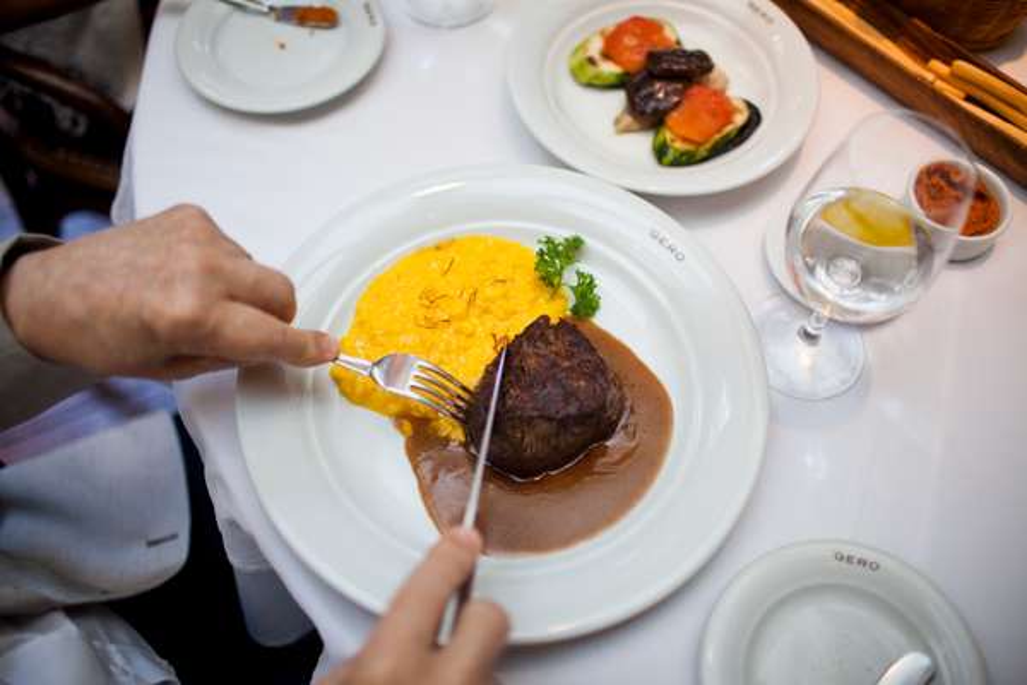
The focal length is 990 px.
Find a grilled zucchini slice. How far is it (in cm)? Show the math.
Position in the image: (712, 146)
Edges: (656, 158), (762, 117)
Span in the image = √((762 − 656)² + (158 − 117)²) = 114 px
Physical span ≈ 8.1 cm
Depth = focal length × physical span ÷ span in the image = 990 × 8.1 ÷ 114 = 70.3 cm
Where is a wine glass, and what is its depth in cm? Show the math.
Position in the image: (863, 247)
Edges: (781, 391), (932, 120)
Span in the image = √((932 − 781)² + (391 − 120)²) = 310 px
Physical span ≈ 18.5 cm
Depth = focal length × physical span ÷ span in the image = 990 × 18.5 ÷ 310 = 59.1 cm
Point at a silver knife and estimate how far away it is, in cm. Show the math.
Position in the image: (471, 506)
Edges: (447, 643), (505, 348)
Span in the image = √((505 − 447)² + (643 − 348)²) = 301 px
Physical span ≈ 14.0 cm
Depth = focal length × physical span ÷ span in the image = 990 × 14.0 ÷ 301 = 46.0 cm
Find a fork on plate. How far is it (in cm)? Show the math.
Position in the image: (415, 382)
Edges: (339, 355), (469, 403)
Span in the image = √((469 − 339)² + (403 − 355)²) = 139 px
Physical span ≈ 8.2 cm
Depth = focal length × physical span ÷ span in the image = 990 × 8.2 ÷ 139 = 58.4 cm
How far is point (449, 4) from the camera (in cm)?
76.1
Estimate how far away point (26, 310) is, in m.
0.54
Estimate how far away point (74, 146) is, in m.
0.92
